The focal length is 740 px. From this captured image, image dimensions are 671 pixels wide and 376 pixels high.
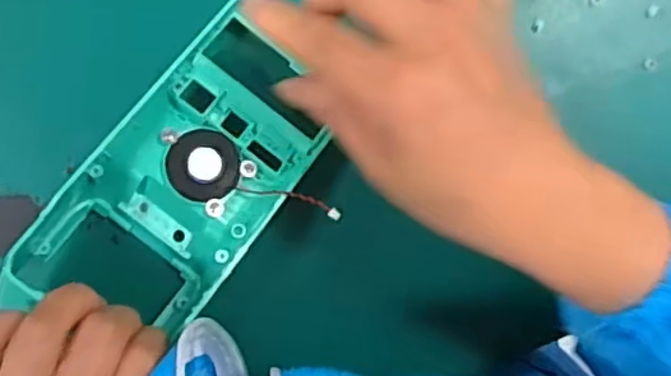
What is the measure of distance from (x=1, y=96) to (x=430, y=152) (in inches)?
8.69

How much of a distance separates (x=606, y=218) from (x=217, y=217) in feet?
0.563

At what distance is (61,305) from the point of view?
296 mm

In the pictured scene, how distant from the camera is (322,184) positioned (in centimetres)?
36.6

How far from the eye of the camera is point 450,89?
268mm

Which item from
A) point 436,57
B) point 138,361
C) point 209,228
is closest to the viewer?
point 436,57

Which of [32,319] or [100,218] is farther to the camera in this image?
[100,218]

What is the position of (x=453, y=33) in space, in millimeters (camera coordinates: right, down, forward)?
(44, -57, 271)

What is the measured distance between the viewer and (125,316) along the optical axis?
31.1 centimetres

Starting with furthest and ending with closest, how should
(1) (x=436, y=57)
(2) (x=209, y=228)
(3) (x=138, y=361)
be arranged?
(2) (x=209, y=228) → (3) (x=138, y=361) → (1) (x=436, y=57)

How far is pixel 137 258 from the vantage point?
0.368m

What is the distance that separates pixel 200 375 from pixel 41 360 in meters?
0.067

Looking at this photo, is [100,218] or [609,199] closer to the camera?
[609,199]

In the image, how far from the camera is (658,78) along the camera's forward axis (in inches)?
15.10

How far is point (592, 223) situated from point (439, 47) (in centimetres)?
8.9

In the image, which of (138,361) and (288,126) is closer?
(138,361)

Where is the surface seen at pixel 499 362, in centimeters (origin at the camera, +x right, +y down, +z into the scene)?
(8.6, 9.1, 38.7)

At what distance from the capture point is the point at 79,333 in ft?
0.977

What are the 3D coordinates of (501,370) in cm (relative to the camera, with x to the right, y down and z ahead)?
(8.7, 9.6, 38.9)

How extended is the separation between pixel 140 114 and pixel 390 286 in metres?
0.146

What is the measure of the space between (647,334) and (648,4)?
7.06 inches

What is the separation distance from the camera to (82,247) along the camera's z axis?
363 millimetres

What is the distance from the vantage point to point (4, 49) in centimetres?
35.8
